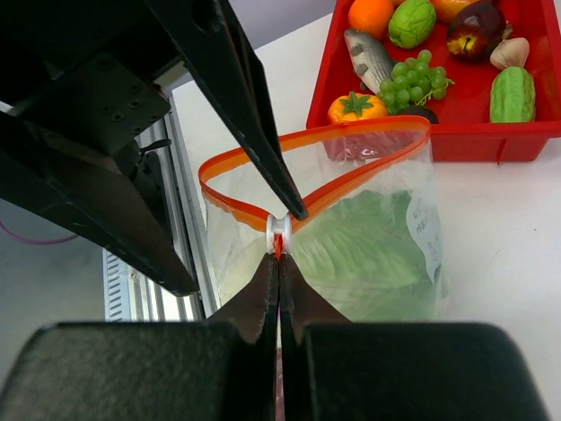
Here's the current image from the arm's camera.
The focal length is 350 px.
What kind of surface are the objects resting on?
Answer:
They are resting on a plain white tabletop.
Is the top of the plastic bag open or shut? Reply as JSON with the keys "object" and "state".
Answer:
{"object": "plastic bag", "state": "open"}
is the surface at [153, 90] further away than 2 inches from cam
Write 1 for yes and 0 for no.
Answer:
1
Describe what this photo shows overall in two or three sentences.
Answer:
A black robot gripper is reaching over a clear plastic bag with an orange strip along its opening, with a small white piece at the gripper's fingers. Behind the bag, a red bin holds fruit and vegetables, including green grapes and an eggplant. The bag and bin are on a white surface.
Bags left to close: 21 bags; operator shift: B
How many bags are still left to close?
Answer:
21 bags
